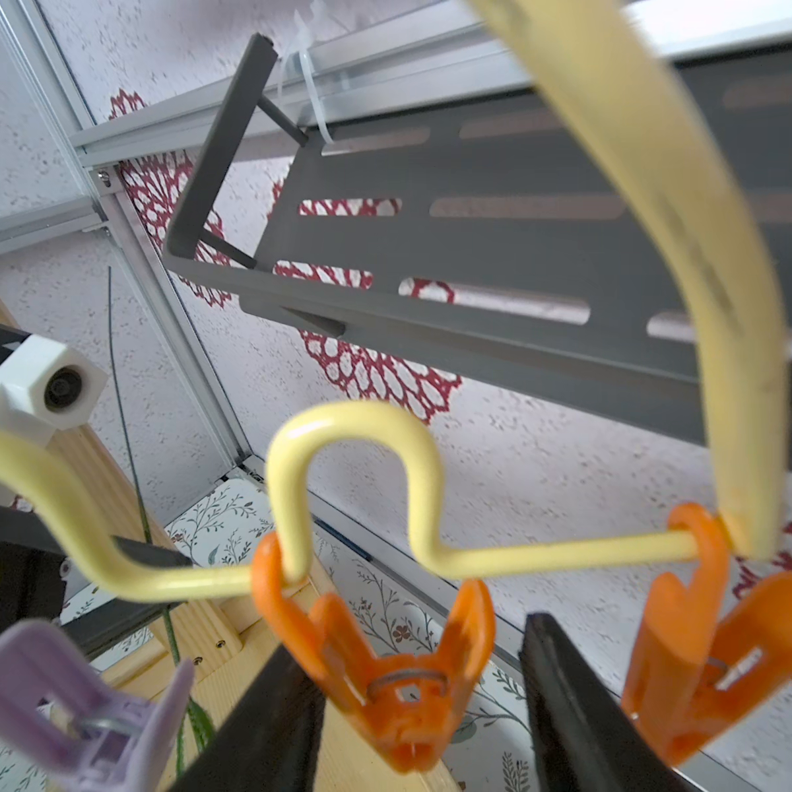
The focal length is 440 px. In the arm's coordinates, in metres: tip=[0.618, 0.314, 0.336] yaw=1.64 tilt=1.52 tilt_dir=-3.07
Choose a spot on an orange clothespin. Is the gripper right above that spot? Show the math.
Orange clothespin: at (405, 727)
Spot straight below the gripper: (427, 640)
Gap right in the image ≈ -0.006 m
Gap up in the image ≈ -0.012 m
Image right, in the arm's axes = (cos(yaw), sin(yaw)) = (cos(1.64), sin(1.64)) = (-0.069, 0.998)
Image up, in the arm's axes = (-sin(yaw), cos(yaw)) = (-0.998, -0.069)
Move = gap right × image right + gap up × image up = -0.006 × (-0.069, 0.998) + (-0.012) × (-0.998, -0.069) = (0.012, -0.005) m
Target = tip + move = (0.618, 0.314) + (0.012, -0.005) = (0.630, 0.309) m
Length of the move = √(0.012² + (-0.005)²) = 0.013 m
Lined up (within 0.02 m)? 0.013 < 0.02, so yes
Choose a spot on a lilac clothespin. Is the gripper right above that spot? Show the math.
Lilac clothespin: at (31, 666)
Spot straight below the gripper: (427, 640)
Gap right in the image ≈ -0.075 m
Gap up in the image ≈ -0.009 m
Image right, in the arm's axes = (cos(yaw), sin(yaw)) = (cos(1.64), sin(1.64)) = (-0.069, 0.998)
Image up, in the arm's axes = (-sin(yaw), cos(yaw)) = (-0.998, -0.069)
Move = gap right × image right + gap up × image up = -0.075 × (-0.069, 0.998) + (-0.009) × (-0.998, -0.069) = (0.014, -0.074) m
Target = tip + move = (0.618, 0.314) + (0.014, -0.074) = (0.632, 0.240) m
Length of the move = √(0.014² + (-0.074)²) = 0.075 m
Lined up (within 0.02 m)? 0.075 ≥ 0.02, so no
